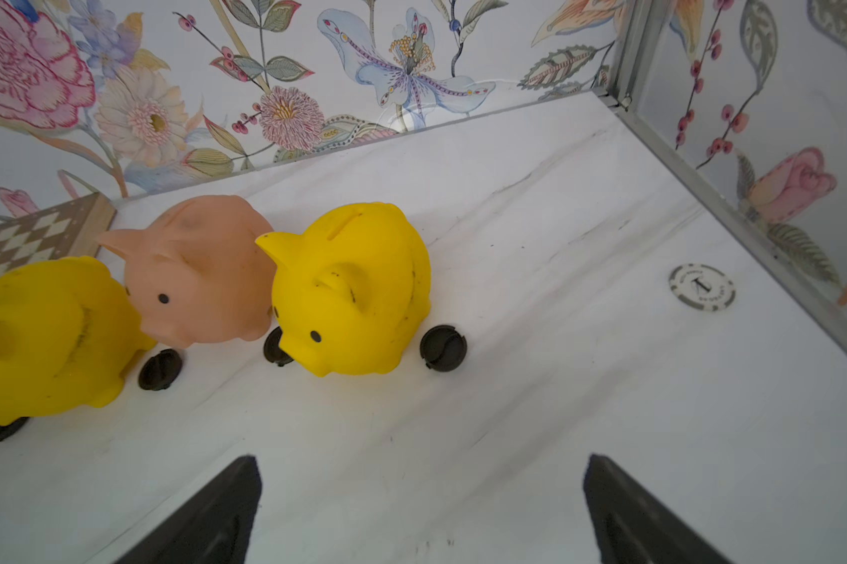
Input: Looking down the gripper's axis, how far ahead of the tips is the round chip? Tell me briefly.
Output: Still 6.7 inches.
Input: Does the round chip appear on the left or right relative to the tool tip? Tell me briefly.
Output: From what I can see, right.
